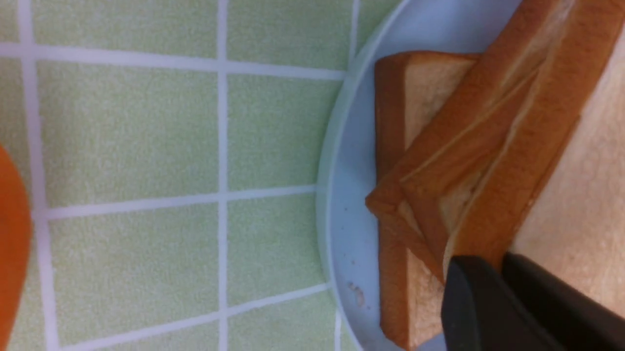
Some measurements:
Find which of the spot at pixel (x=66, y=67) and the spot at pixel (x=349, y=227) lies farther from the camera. The spot at pixel (x=349, y=227)
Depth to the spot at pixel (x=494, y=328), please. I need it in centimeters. 8.0 centimetres
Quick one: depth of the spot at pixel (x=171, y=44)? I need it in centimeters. 12.3 centimetres
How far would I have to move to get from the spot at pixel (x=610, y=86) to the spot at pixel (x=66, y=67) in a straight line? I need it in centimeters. 14.0 centimetres
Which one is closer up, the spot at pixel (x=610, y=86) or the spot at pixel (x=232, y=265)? The spot at pixel (x=610, y=86)
